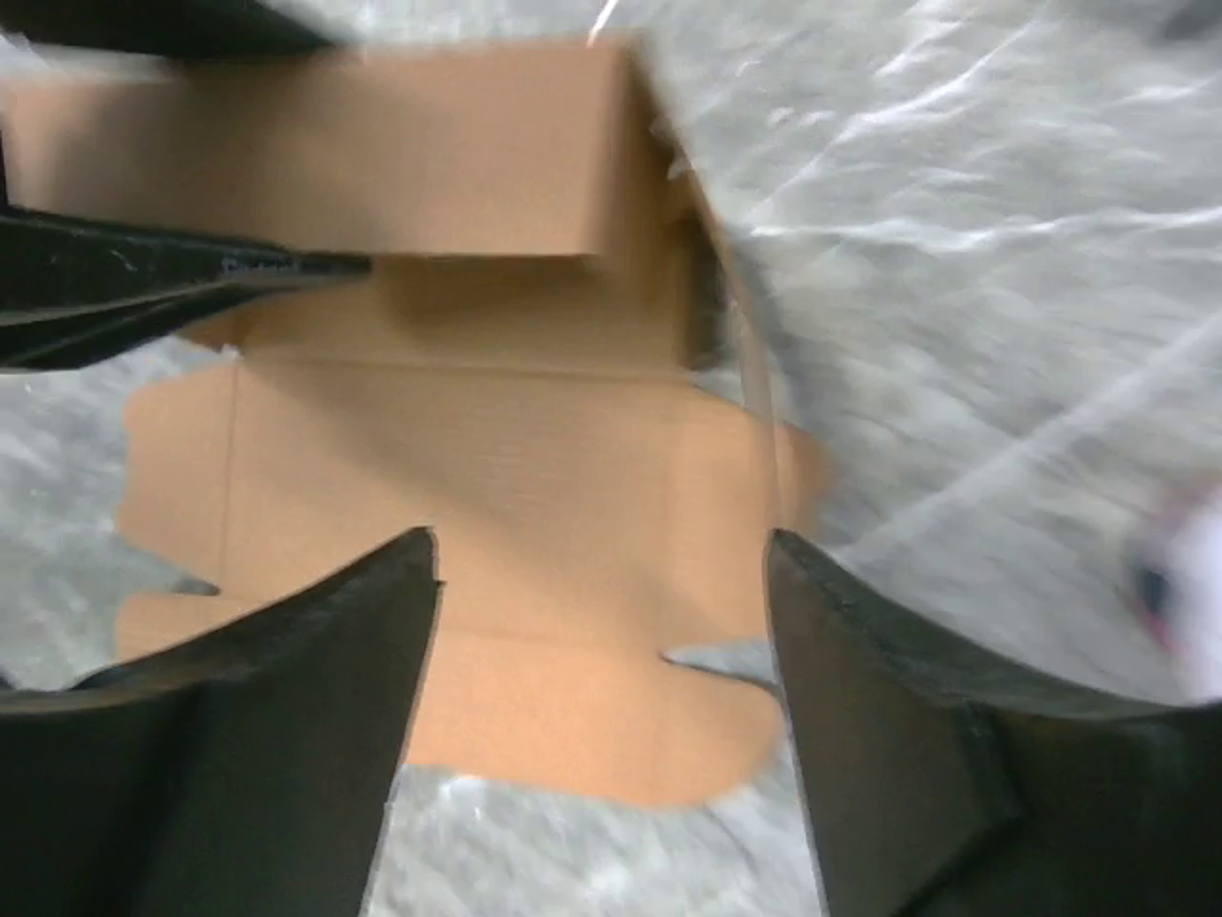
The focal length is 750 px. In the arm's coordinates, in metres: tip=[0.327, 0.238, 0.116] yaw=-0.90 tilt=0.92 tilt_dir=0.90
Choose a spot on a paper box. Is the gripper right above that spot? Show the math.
Paper box: at (493, 392)
Going straight down, the gripper lands at: (700, 515)
Offset right in the picture ≈ -0.072 m
Offset up in the picture ≈ 0.041 m
Picture right, in the arm's axes = (cos(yaw), sin(yaw)) = (cos(-0.90), sin(-0.90)) = (0.622, -0.783)
Picture up, in the arm's axes = (-sin(yaw), cos(yaw)) = (0.783, 0.622)
Move = offset right × picture right + offset up × picture up = -0.072 × (0.622, -0.783) + 0.041 × (0.783, 0.622) = (-0.013, 0.082) m
Target = tip + move = (0.327, 0.238) + (-0.013, 0.082) = (0.314, 0.320) m
Length of the move = √((-0.013)² + 0.082²) = 0.083 m
Lined up (within 0.02 m)? 0.083 ≥ 0.02, so no
